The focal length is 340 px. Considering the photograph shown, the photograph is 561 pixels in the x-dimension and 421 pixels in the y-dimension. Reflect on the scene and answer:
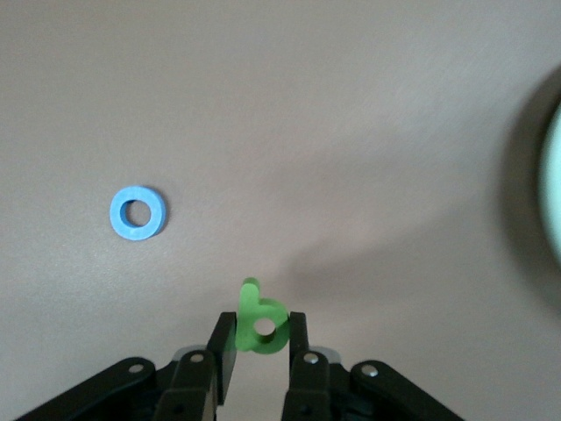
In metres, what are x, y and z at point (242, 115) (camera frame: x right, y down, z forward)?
(-0.023, -0.057, 0.194)

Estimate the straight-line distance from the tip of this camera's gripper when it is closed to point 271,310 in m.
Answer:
0.026

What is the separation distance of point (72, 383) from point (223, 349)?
13.8 centimetres

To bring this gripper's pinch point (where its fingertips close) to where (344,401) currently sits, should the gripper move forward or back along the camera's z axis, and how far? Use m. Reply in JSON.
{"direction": "back", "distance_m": 0.058}

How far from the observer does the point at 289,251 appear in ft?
0.649

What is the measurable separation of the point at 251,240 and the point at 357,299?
0.071 m

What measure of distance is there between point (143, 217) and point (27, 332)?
0.099m

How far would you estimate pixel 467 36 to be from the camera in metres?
0.192

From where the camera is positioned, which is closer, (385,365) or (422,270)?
(385,365)

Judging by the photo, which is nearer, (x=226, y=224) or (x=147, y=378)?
(x=147, y=378)

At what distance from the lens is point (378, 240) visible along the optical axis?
0.648 ft

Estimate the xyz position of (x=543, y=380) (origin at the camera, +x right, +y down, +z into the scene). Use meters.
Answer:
(0.156, 0.099, 0.202)

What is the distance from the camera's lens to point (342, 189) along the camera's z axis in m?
0.196

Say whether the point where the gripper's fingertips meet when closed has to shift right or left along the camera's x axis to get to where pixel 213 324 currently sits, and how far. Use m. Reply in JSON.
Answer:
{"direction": "left", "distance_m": 0.031}

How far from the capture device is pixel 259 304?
147 mm

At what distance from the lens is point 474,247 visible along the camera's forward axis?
0.649ft

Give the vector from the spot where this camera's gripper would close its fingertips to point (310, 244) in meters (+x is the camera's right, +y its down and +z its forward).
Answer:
(0.026, -0.045, 0.033)

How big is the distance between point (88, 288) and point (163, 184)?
0.076m

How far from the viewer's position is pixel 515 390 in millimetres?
202

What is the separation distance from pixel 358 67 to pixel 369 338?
15.8cm

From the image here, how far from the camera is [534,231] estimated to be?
0.648 ft

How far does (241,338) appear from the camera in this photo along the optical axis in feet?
0.485

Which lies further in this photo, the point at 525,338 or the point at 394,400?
the point at 525,338

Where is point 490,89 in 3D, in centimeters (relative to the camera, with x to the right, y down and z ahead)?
(11.9, -7.2, 19.3)

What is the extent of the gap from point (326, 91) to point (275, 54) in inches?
1.40
